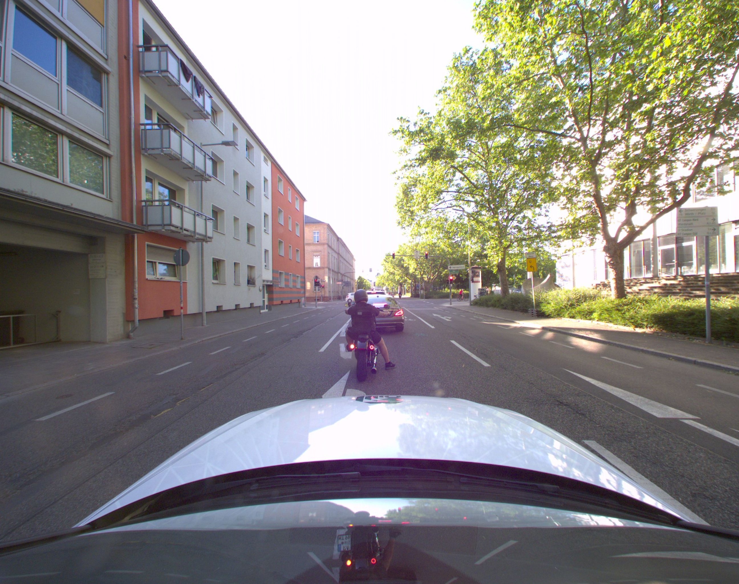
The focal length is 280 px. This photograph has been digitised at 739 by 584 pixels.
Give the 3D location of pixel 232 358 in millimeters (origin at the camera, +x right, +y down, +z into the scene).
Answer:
(-3630, 1697, 7039)

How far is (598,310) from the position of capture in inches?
440

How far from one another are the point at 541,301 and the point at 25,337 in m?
21.3

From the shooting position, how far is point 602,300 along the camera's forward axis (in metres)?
11.6

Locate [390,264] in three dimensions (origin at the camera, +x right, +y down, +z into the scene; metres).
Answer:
(4.49, -7.26, 77.76)

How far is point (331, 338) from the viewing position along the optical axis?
9199mm

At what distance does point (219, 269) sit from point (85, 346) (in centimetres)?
765

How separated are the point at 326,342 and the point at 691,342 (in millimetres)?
9979

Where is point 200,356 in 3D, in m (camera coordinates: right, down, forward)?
(-4.56, 1.71, 7.24)

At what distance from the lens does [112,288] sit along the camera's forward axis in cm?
902

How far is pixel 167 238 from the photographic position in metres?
11.2

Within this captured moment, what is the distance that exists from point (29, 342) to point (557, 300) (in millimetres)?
20745

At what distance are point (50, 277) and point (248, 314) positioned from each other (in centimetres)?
968

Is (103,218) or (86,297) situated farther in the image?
(86,297)

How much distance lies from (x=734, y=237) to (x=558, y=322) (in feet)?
51.9

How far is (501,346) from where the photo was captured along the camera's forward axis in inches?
298

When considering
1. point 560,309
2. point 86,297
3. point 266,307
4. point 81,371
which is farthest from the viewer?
point 266,307

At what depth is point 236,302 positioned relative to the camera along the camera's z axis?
16.5 metres

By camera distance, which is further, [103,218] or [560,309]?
[560,309]

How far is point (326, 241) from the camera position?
4874cm

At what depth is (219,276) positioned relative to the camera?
1538 centimetres

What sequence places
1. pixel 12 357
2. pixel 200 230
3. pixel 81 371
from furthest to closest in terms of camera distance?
1. pixel 200 230
2. pixel 12 357
3. pixel 81 371

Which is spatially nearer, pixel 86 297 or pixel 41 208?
pixel 41 208
